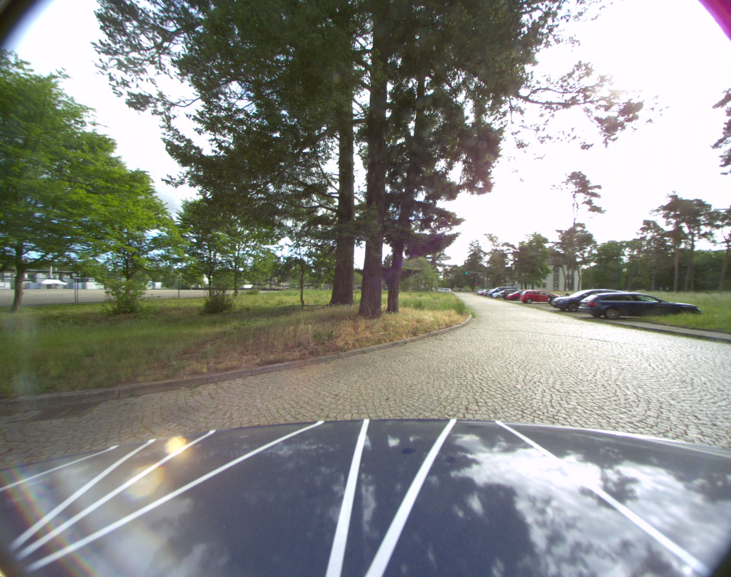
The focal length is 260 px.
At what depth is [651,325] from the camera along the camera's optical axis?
11925 mm

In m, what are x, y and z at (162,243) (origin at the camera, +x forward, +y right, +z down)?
(18.75, -14.95, -3.46)

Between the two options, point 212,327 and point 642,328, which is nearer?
point 212,327

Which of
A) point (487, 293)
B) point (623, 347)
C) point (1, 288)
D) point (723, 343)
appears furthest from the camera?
point (487, 293)

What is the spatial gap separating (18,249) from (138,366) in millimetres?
12639

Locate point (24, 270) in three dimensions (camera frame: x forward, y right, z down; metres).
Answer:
(11.22, -14.98, -0.89)

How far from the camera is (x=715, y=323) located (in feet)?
33.3

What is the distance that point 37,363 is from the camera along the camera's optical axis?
465 cm

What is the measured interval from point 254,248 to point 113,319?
1912 cm

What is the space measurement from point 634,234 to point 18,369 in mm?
109696

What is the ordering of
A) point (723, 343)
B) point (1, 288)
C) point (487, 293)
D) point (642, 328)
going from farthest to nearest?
point (487, 293) > point (1, 288) > point (642, 328) > point (723, 343)

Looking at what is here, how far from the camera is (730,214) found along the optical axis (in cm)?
4690

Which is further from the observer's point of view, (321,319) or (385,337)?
(321,319)

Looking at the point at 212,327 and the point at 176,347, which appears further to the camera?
the point at 212,327

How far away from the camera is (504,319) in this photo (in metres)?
14.6

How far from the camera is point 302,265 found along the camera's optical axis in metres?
12.3

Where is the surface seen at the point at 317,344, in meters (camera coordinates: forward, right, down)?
(6.29, -1.20, 1.30)

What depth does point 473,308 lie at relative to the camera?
73.2 feet

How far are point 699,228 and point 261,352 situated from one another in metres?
79.5

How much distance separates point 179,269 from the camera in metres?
21.8

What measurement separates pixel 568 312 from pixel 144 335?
79.4 feet

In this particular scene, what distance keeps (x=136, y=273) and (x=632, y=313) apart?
103 feet

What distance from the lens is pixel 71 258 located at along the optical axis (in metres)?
13.9
